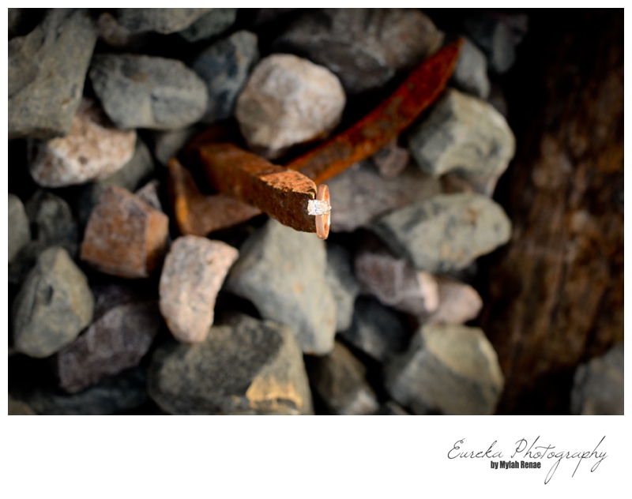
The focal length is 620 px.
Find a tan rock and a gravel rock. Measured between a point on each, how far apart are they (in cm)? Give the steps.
Tan rock: at (83, 151), depth ≈ 29.1 cm
Gravel rock: at (363, 43), depth ≈ 31.2 cm
Gap in the image plane ≈ 14.4 cm
Depth gap = 31.2 - 29.1 = 2.1 cm
Straight-line distance = √(gap in the image plane² + depth gap²) = √(14.4² + 2.1²) = 14.6 cm
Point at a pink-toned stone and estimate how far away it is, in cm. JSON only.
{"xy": [110, 339], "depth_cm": 29.9}
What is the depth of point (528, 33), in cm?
36.9
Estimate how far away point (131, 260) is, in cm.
29.2
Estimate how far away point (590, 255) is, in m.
0.355
